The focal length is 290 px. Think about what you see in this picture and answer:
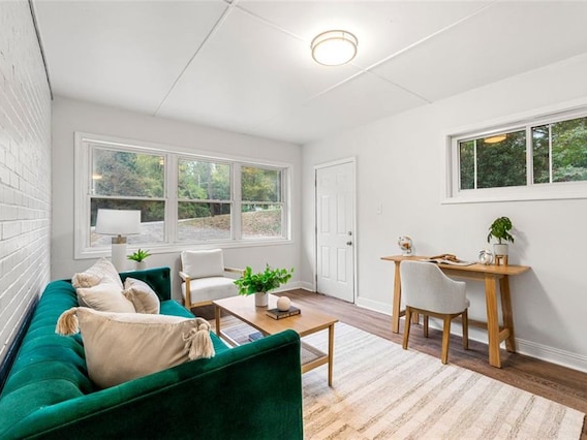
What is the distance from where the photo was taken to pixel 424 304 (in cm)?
246

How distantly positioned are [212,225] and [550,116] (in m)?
3.92

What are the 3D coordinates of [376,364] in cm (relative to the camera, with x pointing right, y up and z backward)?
(68, -117, -236)

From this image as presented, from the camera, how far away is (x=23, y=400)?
0.73m

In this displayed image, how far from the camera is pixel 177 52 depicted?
2248 millimetres

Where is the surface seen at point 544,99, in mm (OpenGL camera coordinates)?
(2134, 1024, -2426)

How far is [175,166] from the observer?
386cm

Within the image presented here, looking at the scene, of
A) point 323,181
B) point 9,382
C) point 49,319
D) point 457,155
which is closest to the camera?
point 9,382

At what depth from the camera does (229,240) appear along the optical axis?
4.32m

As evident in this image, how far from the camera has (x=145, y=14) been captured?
1.85m

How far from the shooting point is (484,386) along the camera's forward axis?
2.02 meters

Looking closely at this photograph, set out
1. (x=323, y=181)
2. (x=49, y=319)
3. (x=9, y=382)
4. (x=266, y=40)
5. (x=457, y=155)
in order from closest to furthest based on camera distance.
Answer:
(x=9, y=382) < (x=49, y=319) < (x=266, y=40) < (x=457, y=155) < (x=323, y=181)

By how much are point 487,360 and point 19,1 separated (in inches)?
151

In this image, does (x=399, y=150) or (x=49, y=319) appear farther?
(x=399, y=150)

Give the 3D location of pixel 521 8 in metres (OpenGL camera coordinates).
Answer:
(1.39, 1.29, -1.74)

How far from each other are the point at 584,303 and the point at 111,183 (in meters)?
4.73

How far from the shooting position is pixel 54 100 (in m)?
3.10

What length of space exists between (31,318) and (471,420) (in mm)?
2528

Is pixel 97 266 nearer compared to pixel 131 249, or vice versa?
pixel 97 266

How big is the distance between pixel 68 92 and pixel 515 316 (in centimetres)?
478

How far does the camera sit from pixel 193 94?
3.01 metres

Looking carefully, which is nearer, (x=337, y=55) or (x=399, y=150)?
(x=337, y=55)

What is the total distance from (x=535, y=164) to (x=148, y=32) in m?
3.32
